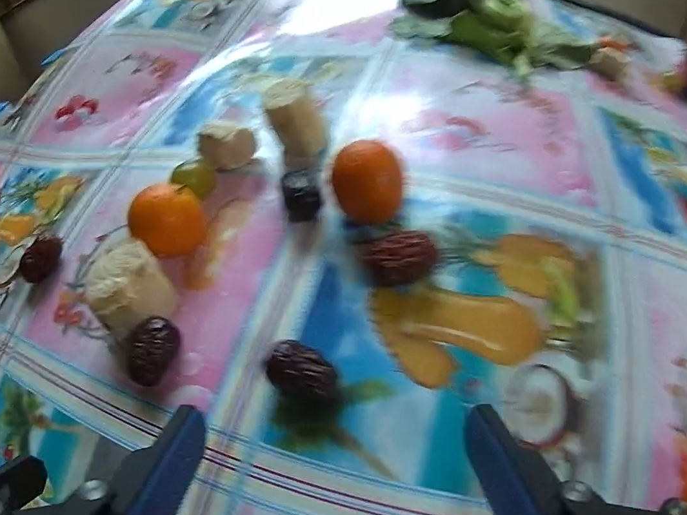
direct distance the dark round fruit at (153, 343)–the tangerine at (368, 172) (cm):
10.6
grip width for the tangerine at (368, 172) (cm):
2.9
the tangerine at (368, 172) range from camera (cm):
14.9
